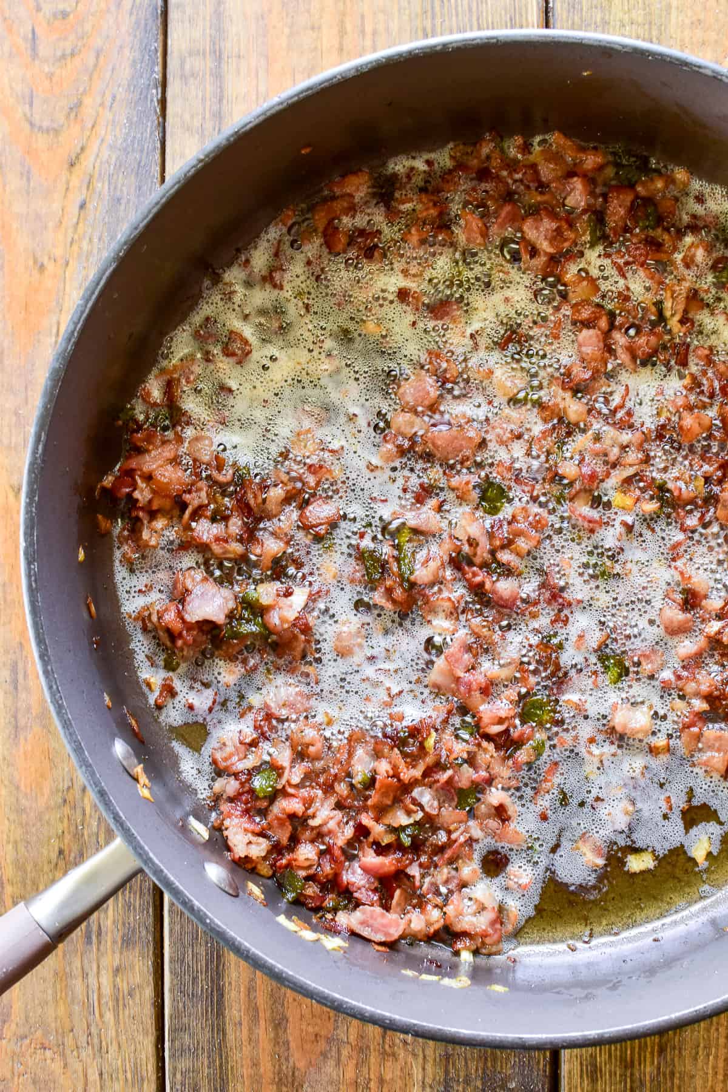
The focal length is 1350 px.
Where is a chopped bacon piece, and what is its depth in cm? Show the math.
Location: (372, 924)
Opposite edges: (337, 915), (403, 930)
Size in pixels = √((403 − 337)² + (930 − 915)²) = 68 px
Physical size ≈ 2.0 cm
Depth = focal length × physical size ÷ size in pixels = 1350 × 2.0 ÷ 68 = 39.7 cm
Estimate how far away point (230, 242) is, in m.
0.407
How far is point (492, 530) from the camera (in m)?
0.412
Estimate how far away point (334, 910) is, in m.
0.399
